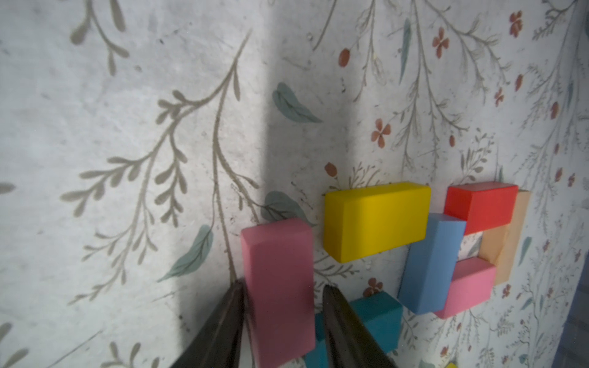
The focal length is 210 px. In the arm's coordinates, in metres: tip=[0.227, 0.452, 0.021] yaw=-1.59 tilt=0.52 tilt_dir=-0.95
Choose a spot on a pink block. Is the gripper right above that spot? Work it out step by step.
Pink block: pixel (277, 246)
Where the gripper would land: (286, 298)
Gap right in the picture ≈ -0.008 m
Gap up in the picture ≈ 0.028 m
Picture right, in the arm's axes = (cos(yaw), sin(yaw)) = (cos(-1.59), sin(-1.59)) = (-0.019, -1.000)
Picture up, in the arm's axes = (-sin(yaw), cos(yaw)) = (1.000, -0.019)
Move = gap right × picture right + gap up × picture up = -0.008 × (-0.019, -1.000) + 0.028 × (1.000, -0.019) = (0.028, 0.007) m
Target = tip + move = (0.227, 0.452) + (0.028, 0.007) = (0.255, 0.459) m
Length of the move = √(0.028² + 0.007²) = 0.029 m
Lined up (within 0.02 m)? 0.029 ≥ 0.02, so no
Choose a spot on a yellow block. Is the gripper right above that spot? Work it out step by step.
Yellow block: pixel (375, 217)
Where the gripper would land: (286, 298)
Gap right in the picture ≈ 0.044 m
Gap up in the picture ≈ 0.033 m
Picture right, in the arm's axes = (cos(yaw), sin(yaw)) = (cos(-1.59), sin(-1.59)) = (-0.019, -1.000)
Picture up, in the arm's axes = (-sin(yaw), cos(yaw)) = (1.000, -0.019)
Move = gap right × picture right + gap up × picture up = 0.044 × (-0.019, -1.000) + 0.033 × (1.000, -0.019) = (0.032, -0.045) m
Target = tip + move = (0.227, 0.452) + (0.032, -0.045) = (0.259, 0.407) m
Length of the move = √(0.032² + (-0.045)²) = 0.055 m
Lined up (within 0.02 m)? 0.055 ≥ 0.02, so no
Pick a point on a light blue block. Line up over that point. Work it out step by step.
Light blue block: pixel (432, 256)
Where the gripper would land: (286, 298)
Gap right in the picture ≈ 0.096 m
Gap up in the picture ≈ 0.002 m
Picture right, in the arm's axes = (cos(yaw), sin(yaw)) = (cos(-1.59), sin(-1.59)) = (-0.019, -1.000)
Picture up, in the arm's axes = (-sin(yaw), cos(yaw)) = (1.000, -0.019)
Move = gap right × picture right + gap up × picture up = 0.096 × (-0.019, -1.000) + 0.002 × (1.000, -0.019) = (0.000, -0.096) m
Target = tip + move = (0.227, 0.452) + (0.000, -0.096) = (0.227, 0.356) m
Length of the move = √(0.000² + (-0.096)²) = 0.096 m
Lined up already (within 0.02 m)? 0.096 ≥ 0.02, so no
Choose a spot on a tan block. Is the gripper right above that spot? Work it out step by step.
Tan block: pixel (500, 242)
Where the gripper would land: (286, 298)
Gap right in the picture ≈ 0.187 m
Gap up in the picture ≈ -0.006 m, after correcting for the viewing angle (in raw pixels, the point is above the landing spot)
Picture right, in the arm's axes = (cos(yaw), sin(yaw)) = (cos(-1.59), sin(-1.59)) = (-0.019, -1.000)
Picture up, in the arm's axes = (-sin(yaw), cos(yaw)) = (1.000, -0.019)
Move = gap right × picture right + gap up × picture up = 0.187 × (-0.019, -1.000) + (-0.006) × (1.000, -0.019) = (-0.010, -0.187) m
Target = tip + move = (0.227, 0.452) + (-0.010, -0.187) = (0.217, 0.265) m
Length of the move = √((-0.010)² + (-0.187)²) = 0.187 m
Lined up (within 0.02 m)? 0.187 ≥ 0.02, so no
